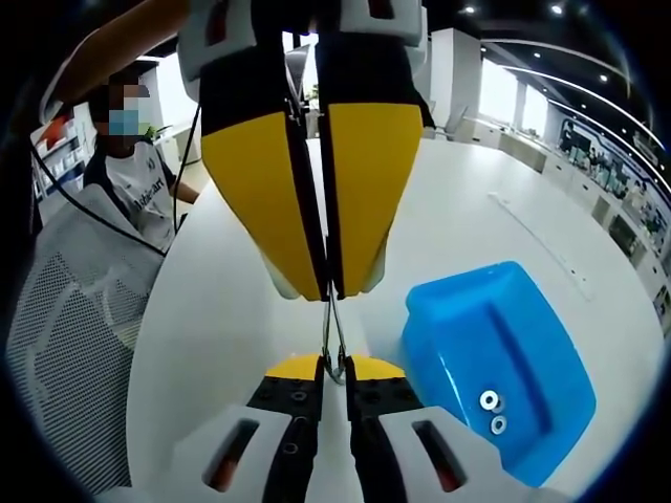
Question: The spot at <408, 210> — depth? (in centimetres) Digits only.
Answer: 31

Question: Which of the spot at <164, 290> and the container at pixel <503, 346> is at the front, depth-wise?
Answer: container at pixel <503, 346>

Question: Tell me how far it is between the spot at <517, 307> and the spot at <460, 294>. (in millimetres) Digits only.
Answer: 67

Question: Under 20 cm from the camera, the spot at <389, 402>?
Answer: yes

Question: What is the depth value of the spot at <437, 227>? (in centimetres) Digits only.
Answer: 28

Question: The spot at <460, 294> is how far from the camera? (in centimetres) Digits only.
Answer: 15

